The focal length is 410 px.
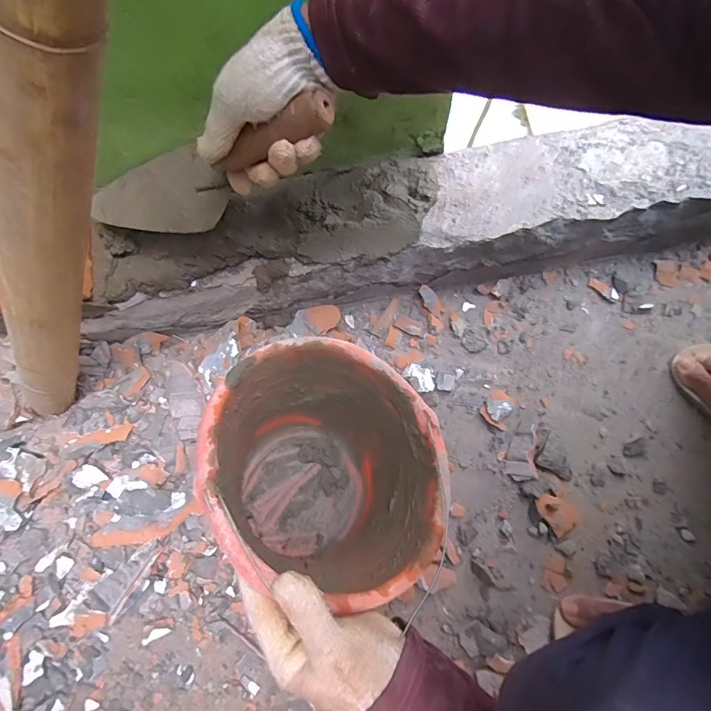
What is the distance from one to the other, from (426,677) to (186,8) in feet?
1.797

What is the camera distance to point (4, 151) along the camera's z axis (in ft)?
0.683

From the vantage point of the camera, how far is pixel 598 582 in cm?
50.3

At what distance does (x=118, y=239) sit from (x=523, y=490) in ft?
1.939

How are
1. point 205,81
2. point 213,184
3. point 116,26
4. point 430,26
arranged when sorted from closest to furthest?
point 430,26 → point 116,26 → point 205,81 → point 213,184

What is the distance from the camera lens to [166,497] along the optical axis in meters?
0.527

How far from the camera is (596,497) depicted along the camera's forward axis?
530mm

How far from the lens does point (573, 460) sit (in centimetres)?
54.1

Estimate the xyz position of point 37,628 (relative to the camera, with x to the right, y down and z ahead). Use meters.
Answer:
(-0.385, 0.331, 0.502)

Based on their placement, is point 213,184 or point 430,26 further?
point 213,184

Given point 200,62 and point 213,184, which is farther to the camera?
point 213,184

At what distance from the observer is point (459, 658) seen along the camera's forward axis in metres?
0.495

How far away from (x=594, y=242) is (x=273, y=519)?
0.540 m

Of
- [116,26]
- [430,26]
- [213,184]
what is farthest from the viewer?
[213,184]

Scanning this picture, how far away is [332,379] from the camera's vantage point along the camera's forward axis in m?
0.481

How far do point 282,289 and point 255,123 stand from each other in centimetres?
24.0

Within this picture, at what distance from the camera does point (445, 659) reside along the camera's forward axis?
334 millimetres

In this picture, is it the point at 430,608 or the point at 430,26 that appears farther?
the point at 430,608

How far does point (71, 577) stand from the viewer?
1.679 feet

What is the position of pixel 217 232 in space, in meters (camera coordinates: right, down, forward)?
(-0.170, -0.151, 0.510)

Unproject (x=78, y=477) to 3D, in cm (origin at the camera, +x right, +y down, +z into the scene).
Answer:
(-35.6, 15.7, 53.2)

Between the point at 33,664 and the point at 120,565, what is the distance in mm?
144

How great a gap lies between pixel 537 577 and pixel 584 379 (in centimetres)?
26.3
